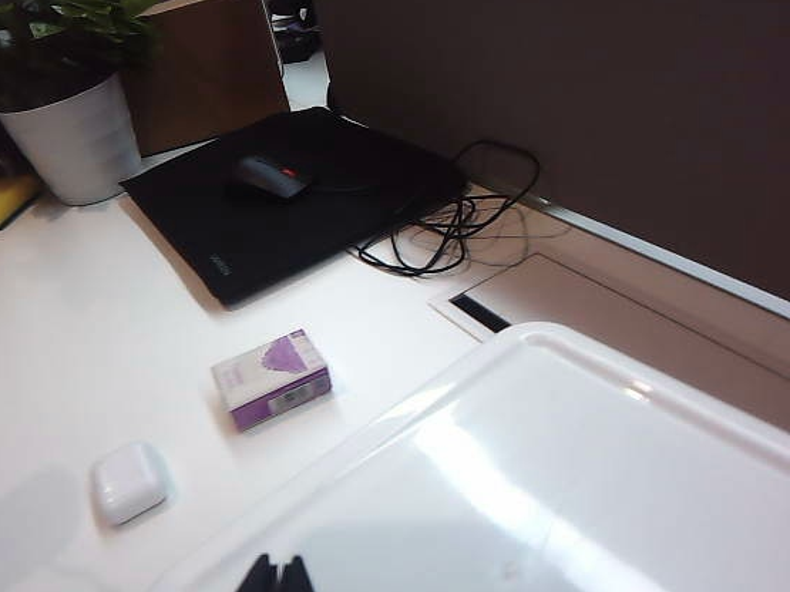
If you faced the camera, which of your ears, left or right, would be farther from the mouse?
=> Left
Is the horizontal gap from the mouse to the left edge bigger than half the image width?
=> No
